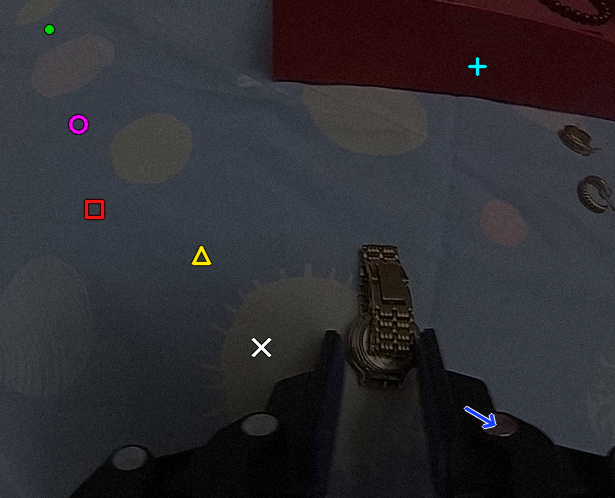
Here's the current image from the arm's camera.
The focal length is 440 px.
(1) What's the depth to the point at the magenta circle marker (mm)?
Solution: Roughly 165 millimeters.
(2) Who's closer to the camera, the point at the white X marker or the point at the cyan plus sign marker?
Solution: It's the point at the white X marker.
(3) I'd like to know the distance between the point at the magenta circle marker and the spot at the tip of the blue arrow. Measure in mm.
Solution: Around 185 millimeters, point to point.
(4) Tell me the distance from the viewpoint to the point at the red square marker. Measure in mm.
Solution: Depth: 149 millimeters.
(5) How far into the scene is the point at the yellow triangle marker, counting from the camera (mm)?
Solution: Roughly 142 millimeters.
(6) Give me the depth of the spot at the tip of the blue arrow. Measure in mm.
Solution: The depth is 75 millimeters.
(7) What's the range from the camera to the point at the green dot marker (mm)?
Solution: 197 millimeters from the camera.
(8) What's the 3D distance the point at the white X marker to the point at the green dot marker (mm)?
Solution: Somewhere around 216 millimeters.
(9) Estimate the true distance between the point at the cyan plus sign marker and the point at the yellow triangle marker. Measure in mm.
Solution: It's about 133 millimeters.
